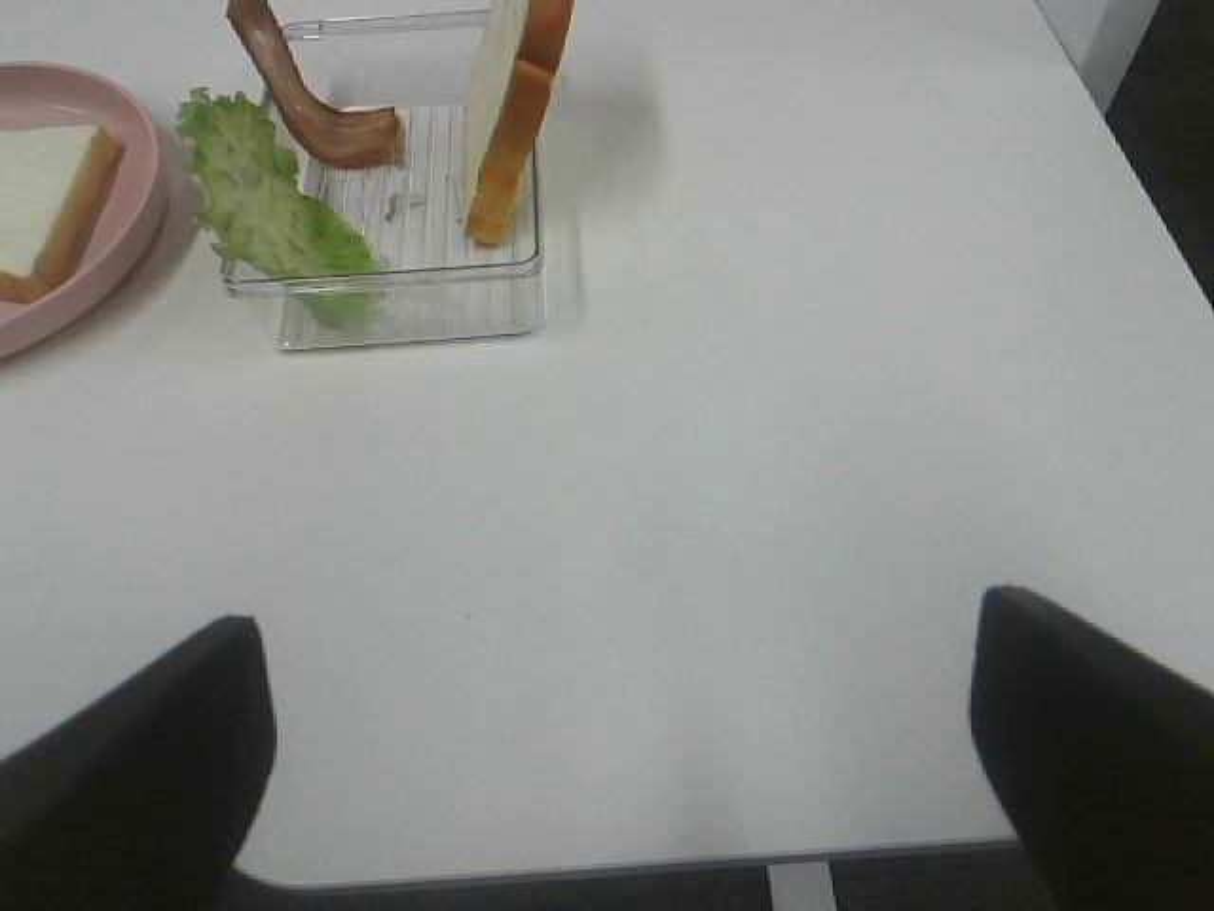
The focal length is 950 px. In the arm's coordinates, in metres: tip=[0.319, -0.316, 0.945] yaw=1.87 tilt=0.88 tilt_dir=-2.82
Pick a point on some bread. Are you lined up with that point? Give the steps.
Bread: at (520, 52)
Where the gripper would land if it went straight down: (610, 843)
Offset right in the picture ≈ -0.034 m
Offset up in the picture ≈ 0.281 m
Picture right, in the arm's axes = (cos(yaw), sin(yaw)) = (cos(1.87), sin(1.87)) = (-0.295, 0.956)
Picture up, in the arm's axes = (-sin(yaw), cos(yaw)) = (-0.956, -0.295)
Move = offset right × picture right + offset up × picture up = -0.034 × (-0.295, 0.956) + 0.281 × (-0.956, -0.295) = (-0.259, -0.115) m
New position = tip + move = (0.319, -0.316) + (-0.259, -0.115) = (0.060, -0.431) m
Length of the move = √((-0.259)² + (-0.115)²) = 0.283 m
Lined up (within 0.02 m)? 0.283 ≥ 0.02, so no
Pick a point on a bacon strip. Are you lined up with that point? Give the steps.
Bacon strip: at (338, 137)
Where the gripper would land if it went straight down: (610, 843)
Offset right in the picture ≈ -0.137 m
Offset up in the picture ≈ 0.334 m
Picture right, in the arm's axes = (cos(yaw), sin(yaw)) = (cos(1.87), sin(1.87)) = (-0.295, 0.956)
Picture up, in the arm's axes = (-sin(yaw), cos(yaw)) = (-0.956, -0.295)
Move = offset right × picture right + offset up × picture up = -0.137 × (-0.295, 0.956) + 0.334 × (-0.956, -0.295) = (-0.279, -0.230) m
New position = tip + move = (0.319, -0.316) + (-0.279, -0.230) = (0.040, -0.546) m
Length of the move = √((-0.279)² + (-0.230)²) = 0.362 m
Lined up (within 0.02 m)? 0.362 ≥ 0.02, so no
